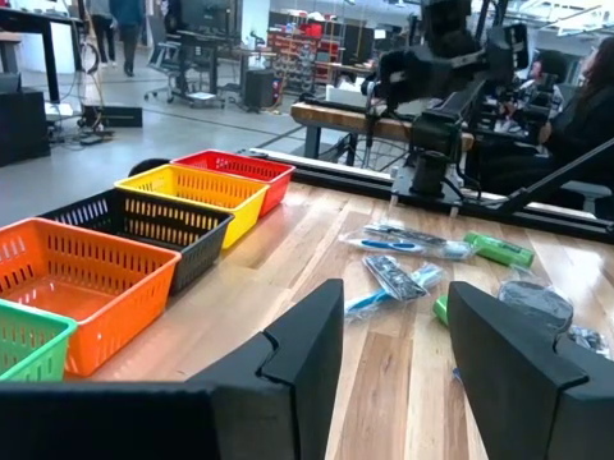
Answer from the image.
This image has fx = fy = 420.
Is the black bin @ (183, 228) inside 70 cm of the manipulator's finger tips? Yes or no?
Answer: yes
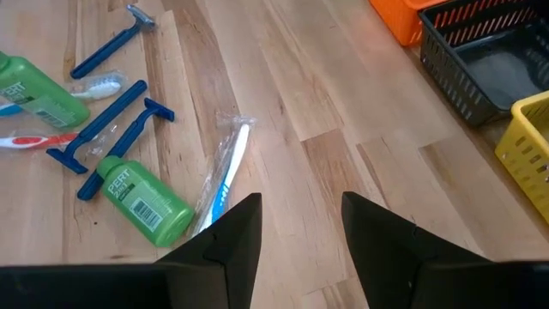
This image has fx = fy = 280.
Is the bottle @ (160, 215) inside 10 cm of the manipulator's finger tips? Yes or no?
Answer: no
